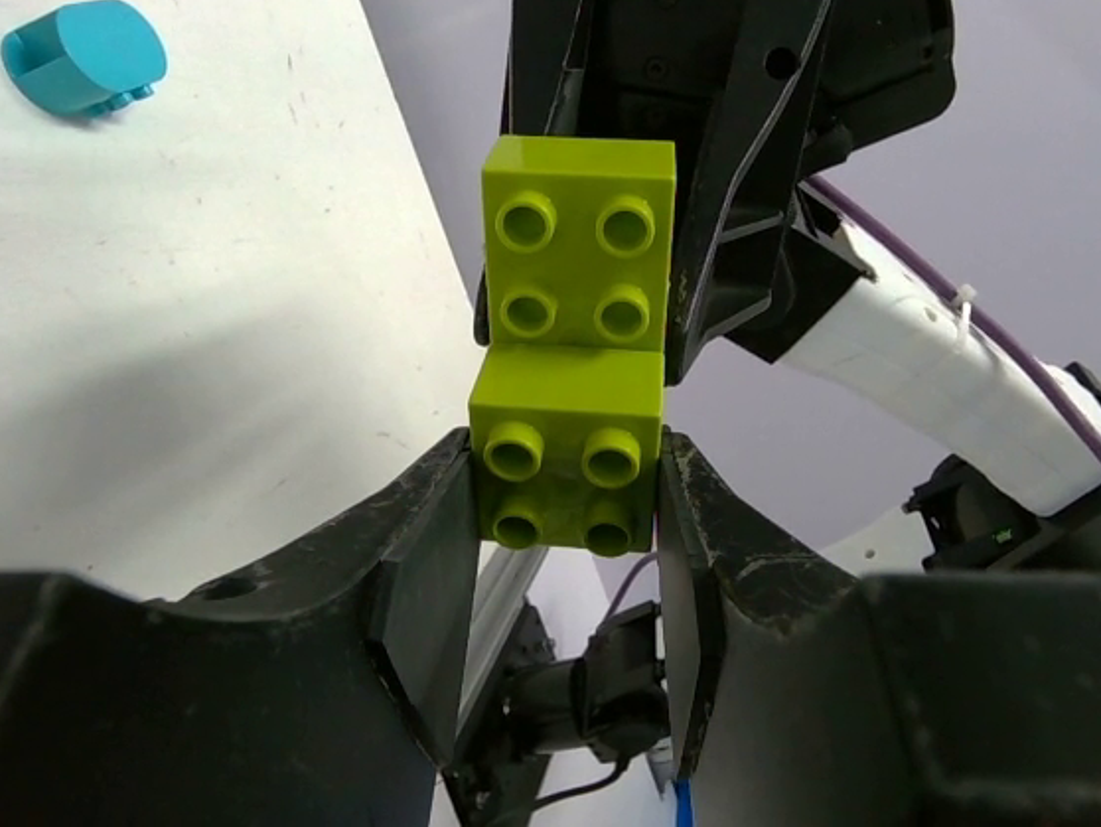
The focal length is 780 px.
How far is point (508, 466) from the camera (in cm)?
12.8
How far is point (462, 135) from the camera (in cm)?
75.8
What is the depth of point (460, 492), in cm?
11.7
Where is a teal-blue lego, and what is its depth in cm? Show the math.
Position in the image: (91, 58)
Opposite edges: (24, 91), (153, 27)
Span in pixels = √((153 − 24)² + (91 − 27)²) = 144 px
Actual span ≈ 6.6 cm
Distance from the camera = focal length × actual span / span in pixels = 780 × 6.6 / 144 = 35.8 cm
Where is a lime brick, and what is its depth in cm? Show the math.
Position in the image: (579, 210)
Opposite edges: (571, 345), (580, 138)
Span in pixels = √((580 − 571)² + (345 − 138)²) = 207 px
Actual span ≈ 3.5 cm
Distance from the camera = focal length × actual span / span in pixels = 780 × 3.5 / 207 = 13.2 cm
